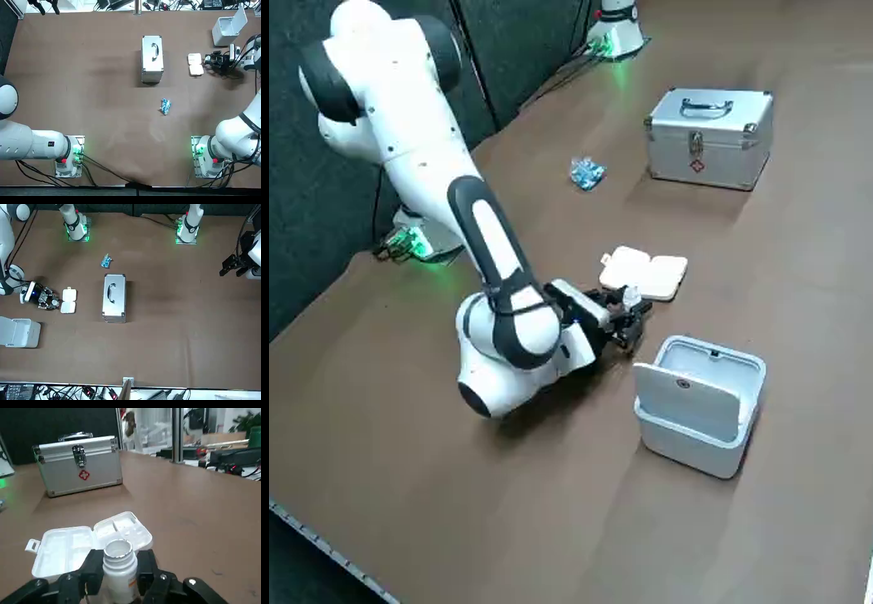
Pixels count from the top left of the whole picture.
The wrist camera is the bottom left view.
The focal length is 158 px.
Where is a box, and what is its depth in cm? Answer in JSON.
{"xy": [73, 549], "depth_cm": 23.1}
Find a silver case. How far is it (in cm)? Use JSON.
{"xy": [77, 463], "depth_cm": 48.0}
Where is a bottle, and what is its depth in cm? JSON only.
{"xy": [119, 559], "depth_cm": 11.8}
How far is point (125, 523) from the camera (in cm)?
27.9
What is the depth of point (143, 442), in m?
1.610
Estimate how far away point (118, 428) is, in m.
1.642
